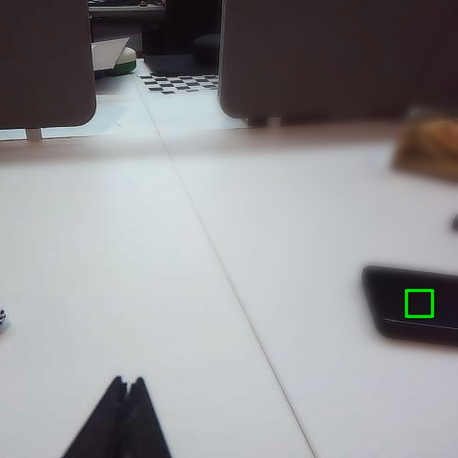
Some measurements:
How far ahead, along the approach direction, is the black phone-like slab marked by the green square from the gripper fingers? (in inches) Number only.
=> 7.7
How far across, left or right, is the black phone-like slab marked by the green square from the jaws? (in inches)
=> right: 7.6
